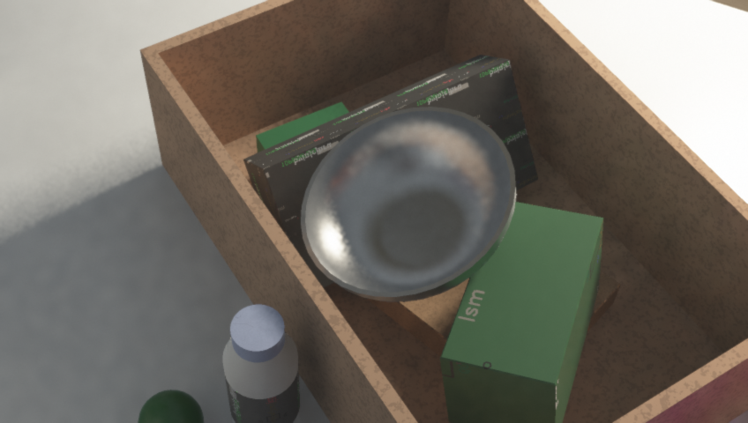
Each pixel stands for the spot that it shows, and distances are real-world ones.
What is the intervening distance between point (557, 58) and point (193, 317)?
0.308m

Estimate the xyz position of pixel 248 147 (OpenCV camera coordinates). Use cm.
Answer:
(-9.6, -4.9, 80.4)

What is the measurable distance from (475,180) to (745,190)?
0.257m

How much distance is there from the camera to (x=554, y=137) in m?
0.782

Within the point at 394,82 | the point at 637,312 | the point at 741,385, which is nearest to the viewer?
the point at 741,385

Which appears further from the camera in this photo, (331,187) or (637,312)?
(637,312)

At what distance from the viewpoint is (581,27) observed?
2.954 ft

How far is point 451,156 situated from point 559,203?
5.64 inches

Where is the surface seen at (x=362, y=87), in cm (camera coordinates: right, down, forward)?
(-1.0, -9.9, 84.5)

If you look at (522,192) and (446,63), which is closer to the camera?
(522,192)

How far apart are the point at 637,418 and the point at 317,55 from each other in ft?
1.224

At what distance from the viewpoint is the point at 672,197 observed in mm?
688

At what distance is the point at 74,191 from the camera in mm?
777

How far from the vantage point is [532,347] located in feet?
1.925

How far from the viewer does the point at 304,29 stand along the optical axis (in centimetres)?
76.1

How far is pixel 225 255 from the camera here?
736 millimetres

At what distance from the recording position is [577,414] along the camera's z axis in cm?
68.1
